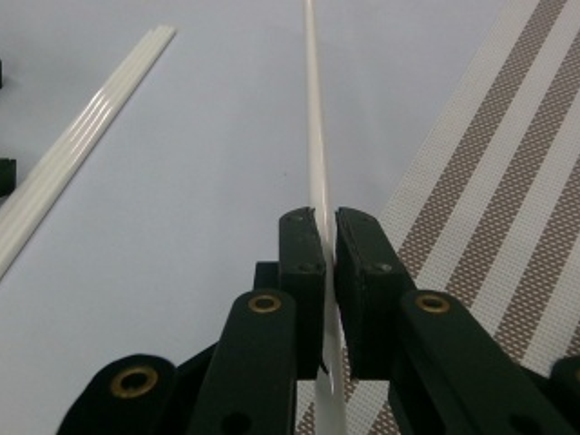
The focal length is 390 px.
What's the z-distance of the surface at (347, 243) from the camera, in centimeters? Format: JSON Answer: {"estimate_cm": 8.7}
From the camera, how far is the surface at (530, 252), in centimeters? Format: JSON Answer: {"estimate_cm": 15.4}
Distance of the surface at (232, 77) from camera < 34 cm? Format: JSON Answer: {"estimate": true}
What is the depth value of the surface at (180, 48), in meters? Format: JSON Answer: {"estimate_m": 0.235}
